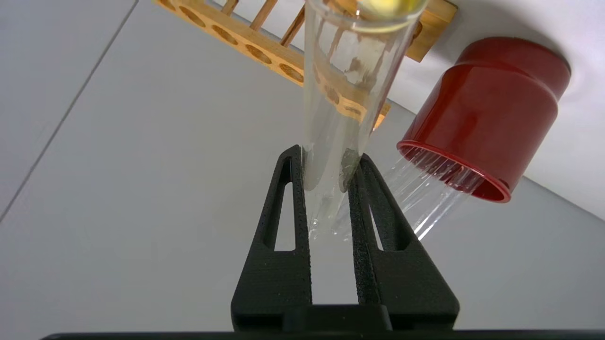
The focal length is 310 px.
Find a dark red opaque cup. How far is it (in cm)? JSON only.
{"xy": [487, 118], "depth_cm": 18.1}
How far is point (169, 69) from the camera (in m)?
0.440
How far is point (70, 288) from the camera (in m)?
0.447
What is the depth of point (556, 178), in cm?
34.5
